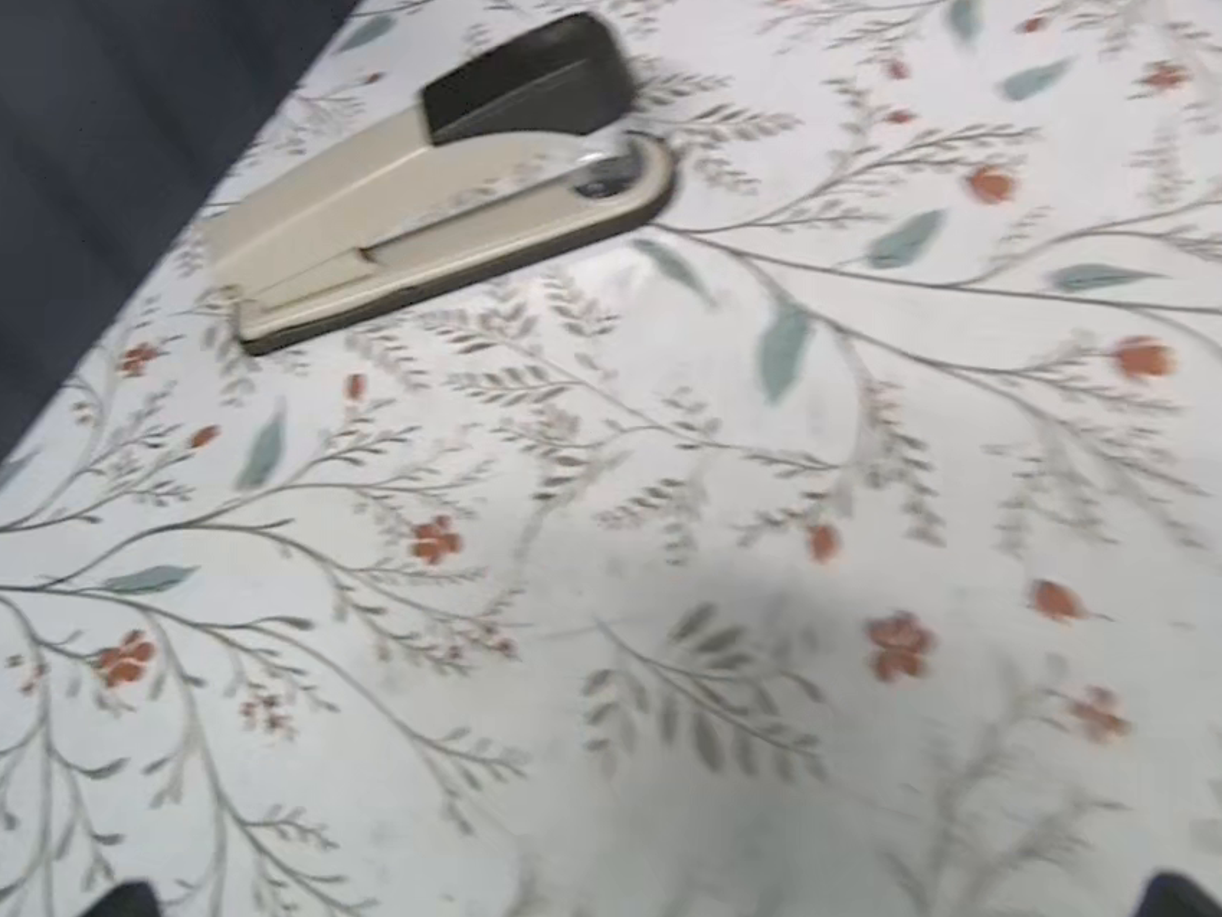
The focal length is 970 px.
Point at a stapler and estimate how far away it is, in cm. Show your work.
Position in the image: (504, 173)
Edge pixels: (215, 279), (630, 109)
Size in the image = sqrt((630 - 215)^2 + (279 - 109)^2) = 448 px
Physical size ≈ 14.0 cm
Distance = focal length * physical size / size in the image = 970 * 14.0 / 448 = 30.3 cm
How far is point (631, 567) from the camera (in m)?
0.258
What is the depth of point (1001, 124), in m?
0.326
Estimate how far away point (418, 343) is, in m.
0.315
